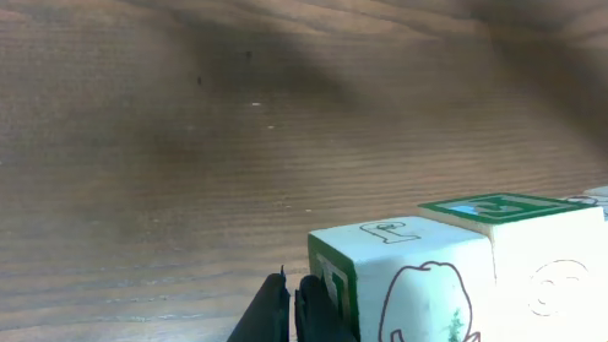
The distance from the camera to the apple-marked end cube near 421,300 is 8 cm.
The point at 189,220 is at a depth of 23 cm.
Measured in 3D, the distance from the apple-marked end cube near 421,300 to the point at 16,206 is 21 cm.
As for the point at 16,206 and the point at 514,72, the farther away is the point at 514,72.
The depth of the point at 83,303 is 20 cm.
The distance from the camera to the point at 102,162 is 22 cm.
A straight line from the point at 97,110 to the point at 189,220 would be 8 cm long.
